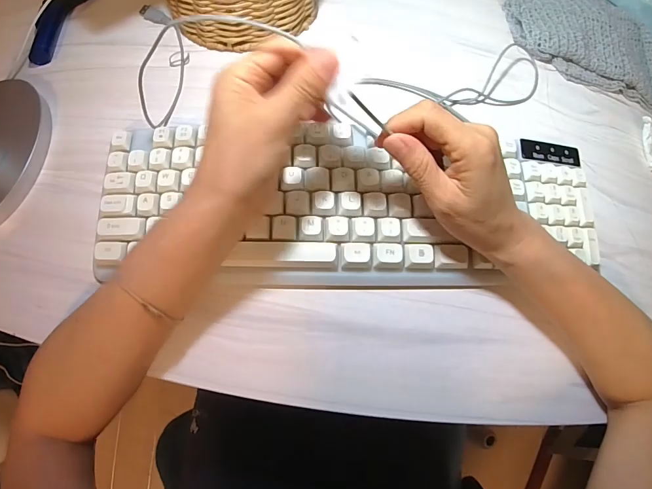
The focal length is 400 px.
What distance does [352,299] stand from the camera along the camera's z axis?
0.29 metres

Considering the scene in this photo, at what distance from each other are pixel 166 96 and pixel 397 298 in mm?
264

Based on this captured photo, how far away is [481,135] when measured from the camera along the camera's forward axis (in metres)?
0.21

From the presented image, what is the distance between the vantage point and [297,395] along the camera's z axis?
0.27 meters

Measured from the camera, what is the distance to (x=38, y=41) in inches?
12.65

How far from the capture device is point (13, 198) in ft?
0.92

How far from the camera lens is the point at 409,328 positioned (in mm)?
288

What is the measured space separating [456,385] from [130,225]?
0.27m

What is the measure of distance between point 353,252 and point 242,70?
140mm

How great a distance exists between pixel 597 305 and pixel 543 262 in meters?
0.06

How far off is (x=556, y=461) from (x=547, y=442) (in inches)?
3.27

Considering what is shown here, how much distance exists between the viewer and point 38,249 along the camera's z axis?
0.932 feet

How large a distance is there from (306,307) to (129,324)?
124 mm

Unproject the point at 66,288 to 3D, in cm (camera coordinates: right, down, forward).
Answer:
(-21.3, 3.5, 28.0)

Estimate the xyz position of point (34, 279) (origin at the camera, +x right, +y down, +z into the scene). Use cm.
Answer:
(-24.8, 2.8, 27.7)

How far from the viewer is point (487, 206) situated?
0.754 ft

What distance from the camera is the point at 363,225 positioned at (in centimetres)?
28.3

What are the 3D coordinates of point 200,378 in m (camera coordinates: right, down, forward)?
(-0.088, 0.095, 0.263)
